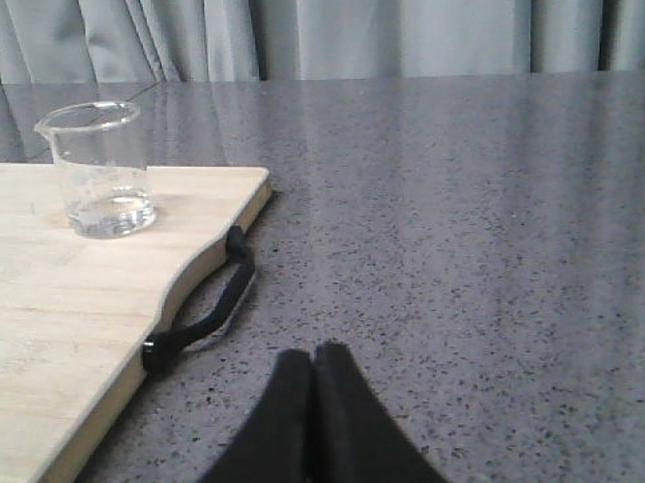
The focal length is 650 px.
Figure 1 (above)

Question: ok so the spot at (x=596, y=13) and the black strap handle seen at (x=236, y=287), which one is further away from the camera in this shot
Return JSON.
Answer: {"result": "spot at (x=596, y=13)"}

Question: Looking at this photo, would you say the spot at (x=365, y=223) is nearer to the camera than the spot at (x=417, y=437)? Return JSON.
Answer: {"result": false}

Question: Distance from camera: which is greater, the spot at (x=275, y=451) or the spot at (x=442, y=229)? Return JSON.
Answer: {"result": "spot at (x=442, y=229)"}

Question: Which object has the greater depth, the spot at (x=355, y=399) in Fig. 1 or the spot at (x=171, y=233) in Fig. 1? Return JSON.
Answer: {"result": "spot at (x=171, y=233) in Fig. 1"}

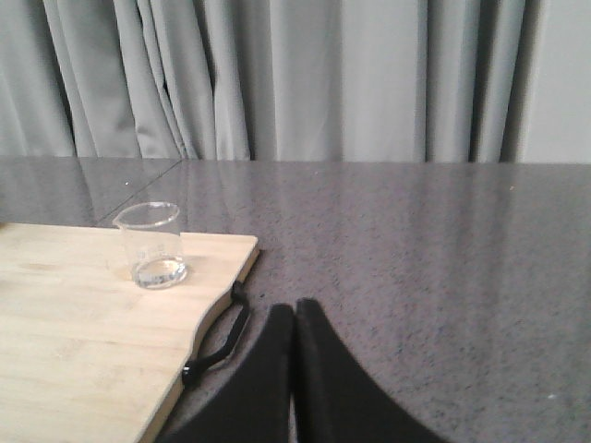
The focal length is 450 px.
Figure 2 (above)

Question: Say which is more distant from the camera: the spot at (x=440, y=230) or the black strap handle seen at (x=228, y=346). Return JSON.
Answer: {"result": "spot at (x=440, y=230)"}

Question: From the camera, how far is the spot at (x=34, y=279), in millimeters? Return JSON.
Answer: {"result_mm": 395}

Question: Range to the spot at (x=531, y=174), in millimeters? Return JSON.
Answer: {"result_mm": 655}

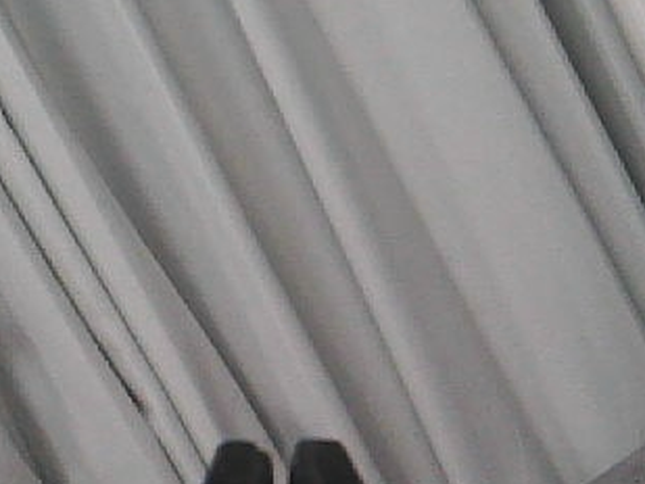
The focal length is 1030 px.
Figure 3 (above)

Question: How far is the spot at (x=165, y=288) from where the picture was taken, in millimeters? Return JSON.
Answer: {"result_mm": 780}

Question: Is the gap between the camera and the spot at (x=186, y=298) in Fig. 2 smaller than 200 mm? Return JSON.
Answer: {"result": false}

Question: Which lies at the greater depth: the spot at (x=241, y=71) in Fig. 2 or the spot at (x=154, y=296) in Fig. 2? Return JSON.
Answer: {"result": "spot at (x=241, y=71) in Fig. 2"}

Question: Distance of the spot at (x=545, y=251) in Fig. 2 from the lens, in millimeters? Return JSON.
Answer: {"result_mm": 446}

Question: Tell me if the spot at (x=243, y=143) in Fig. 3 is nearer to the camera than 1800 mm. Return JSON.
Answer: {"result": true}

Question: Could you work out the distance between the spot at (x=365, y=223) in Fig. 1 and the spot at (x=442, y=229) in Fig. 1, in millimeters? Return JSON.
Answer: {"result_mm": 44}

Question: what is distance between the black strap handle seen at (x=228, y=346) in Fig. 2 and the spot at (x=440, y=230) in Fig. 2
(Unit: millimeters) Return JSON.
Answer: {"result_mm": 286}

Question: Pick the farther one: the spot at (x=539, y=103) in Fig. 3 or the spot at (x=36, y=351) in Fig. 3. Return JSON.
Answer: {"result": "spot at (x=539, y=103) in Fig. 3"}

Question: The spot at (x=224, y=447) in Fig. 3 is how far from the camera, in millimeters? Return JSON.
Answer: {"result_mm": 110}

